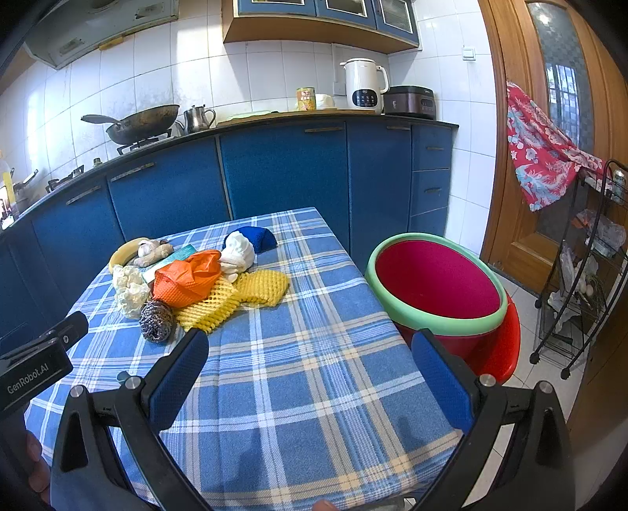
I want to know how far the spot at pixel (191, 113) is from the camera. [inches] 33.3
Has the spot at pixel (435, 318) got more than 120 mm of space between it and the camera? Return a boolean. true
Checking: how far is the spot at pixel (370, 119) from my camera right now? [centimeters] 82.9
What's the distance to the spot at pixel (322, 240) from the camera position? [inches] 16.7
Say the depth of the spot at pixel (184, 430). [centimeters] 14.6
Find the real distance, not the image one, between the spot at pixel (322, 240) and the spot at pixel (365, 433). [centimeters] 32.5
